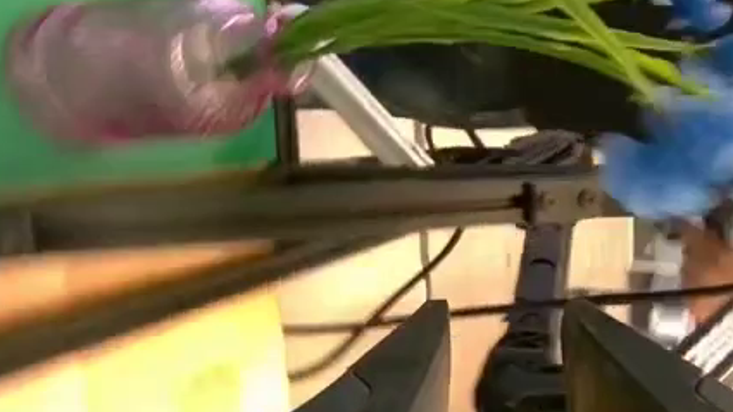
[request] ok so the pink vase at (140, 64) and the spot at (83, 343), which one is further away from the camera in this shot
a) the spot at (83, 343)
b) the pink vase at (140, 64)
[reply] a
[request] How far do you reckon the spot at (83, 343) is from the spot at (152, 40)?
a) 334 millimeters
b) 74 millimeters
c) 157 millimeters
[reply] c
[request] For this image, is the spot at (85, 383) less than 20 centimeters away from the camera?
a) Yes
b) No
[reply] b
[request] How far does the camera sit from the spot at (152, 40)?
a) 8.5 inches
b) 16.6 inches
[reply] a
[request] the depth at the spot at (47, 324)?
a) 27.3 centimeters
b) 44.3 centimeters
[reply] a
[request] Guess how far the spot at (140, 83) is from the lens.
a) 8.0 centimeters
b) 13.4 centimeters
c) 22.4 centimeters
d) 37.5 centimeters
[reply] c
